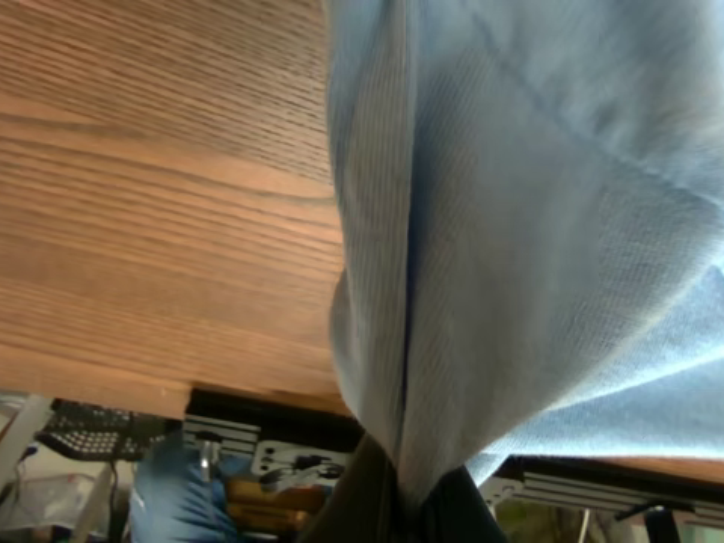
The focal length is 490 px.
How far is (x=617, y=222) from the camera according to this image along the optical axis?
0.574 feet

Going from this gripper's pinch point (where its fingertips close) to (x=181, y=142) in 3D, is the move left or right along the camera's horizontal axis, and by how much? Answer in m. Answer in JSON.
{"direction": "left", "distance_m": 0.078}

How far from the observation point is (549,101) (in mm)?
161

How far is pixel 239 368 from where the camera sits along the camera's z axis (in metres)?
0.323

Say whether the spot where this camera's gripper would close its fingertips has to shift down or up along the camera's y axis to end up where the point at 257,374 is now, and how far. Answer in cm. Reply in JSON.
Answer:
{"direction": "down", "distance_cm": 3.3}

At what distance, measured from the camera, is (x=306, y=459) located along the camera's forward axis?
0.363 meters

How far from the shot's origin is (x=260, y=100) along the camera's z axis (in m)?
0.179

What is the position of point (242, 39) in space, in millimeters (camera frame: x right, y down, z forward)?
(-39, -76, 163)

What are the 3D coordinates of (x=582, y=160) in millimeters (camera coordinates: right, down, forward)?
(79, -40, 169)

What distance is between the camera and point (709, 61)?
0.474 feet

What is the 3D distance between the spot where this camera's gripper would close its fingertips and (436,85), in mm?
113

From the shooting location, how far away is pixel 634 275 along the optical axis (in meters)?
0.178

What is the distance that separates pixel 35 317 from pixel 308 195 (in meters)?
0.203

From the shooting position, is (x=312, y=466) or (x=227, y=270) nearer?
(x=227, y=270)

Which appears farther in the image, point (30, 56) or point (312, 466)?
point (312, 466)

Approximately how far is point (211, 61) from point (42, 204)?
0.118 metres

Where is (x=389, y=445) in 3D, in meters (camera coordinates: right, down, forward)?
(0.005, 0.029, 0.080)

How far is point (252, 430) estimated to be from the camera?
1.120 feet

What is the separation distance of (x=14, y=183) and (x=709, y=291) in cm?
29.7

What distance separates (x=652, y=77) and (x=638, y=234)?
0.056 meters

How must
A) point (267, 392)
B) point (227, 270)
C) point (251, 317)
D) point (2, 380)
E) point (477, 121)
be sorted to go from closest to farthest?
point (477, 121) < point (227, 270) < point (251, 317) < point (267, 392) < point (2, 380)

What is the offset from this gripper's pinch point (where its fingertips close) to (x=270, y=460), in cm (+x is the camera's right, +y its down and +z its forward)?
(-7.5, 10.6, 27.5)

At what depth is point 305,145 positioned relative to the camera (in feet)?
0.625

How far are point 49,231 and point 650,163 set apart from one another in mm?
264

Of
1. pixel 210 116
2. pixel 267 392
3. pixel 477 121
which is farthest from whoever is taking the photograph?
pixel 267 392

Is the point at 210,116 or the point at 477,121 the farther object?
the point at 210,116

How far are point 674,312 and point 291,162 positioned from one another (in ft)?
0.546
